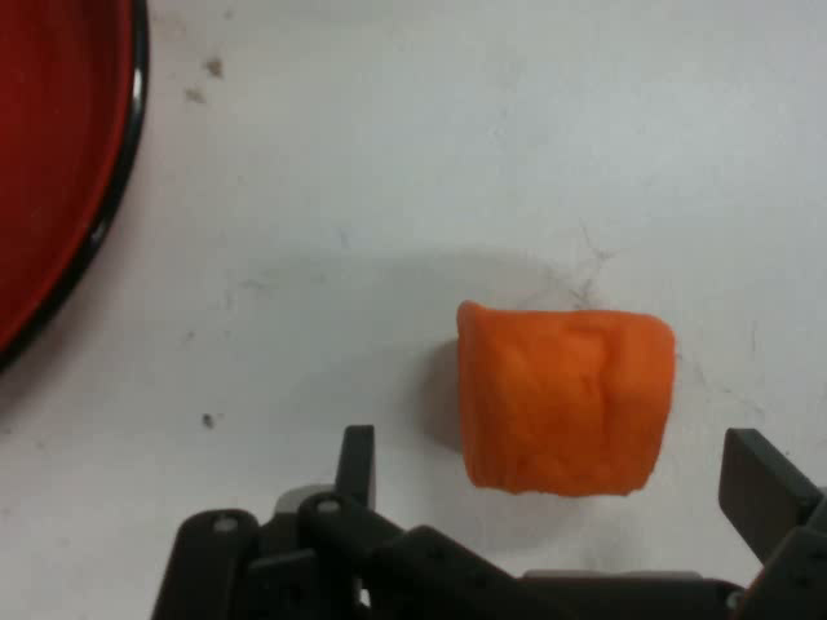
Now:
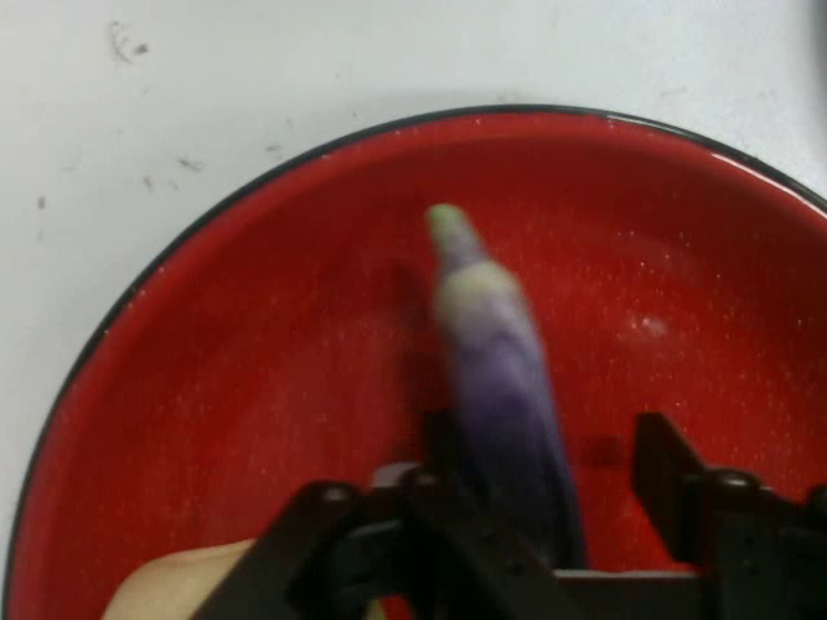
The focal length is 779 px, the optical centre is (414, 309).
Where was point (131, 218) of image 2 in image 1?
out of view
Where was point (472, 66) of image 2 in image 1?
out of view
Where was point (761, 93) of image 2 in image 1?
out of view
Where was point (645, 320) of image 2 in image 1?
out of view
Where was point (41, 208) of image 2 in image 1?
out of view
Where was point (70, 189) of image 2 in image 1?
out of view
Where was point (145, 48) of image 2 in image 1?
out of view
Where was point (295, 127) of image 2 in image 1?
out of view
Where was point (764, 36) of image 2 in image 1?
out of view
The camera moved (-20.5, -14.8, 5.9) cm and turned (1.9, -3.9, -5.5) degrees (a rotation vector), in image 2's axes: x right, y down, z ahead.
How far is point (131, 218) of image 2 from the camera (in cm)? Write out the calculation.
In image 1: out of view, so can't triangulate
Depth ≈ 24.0 cm
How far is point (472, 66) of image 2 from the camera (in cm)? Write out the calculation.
In image 1: out of view, so can't triangulate
Depth ≈ 24.1 cm
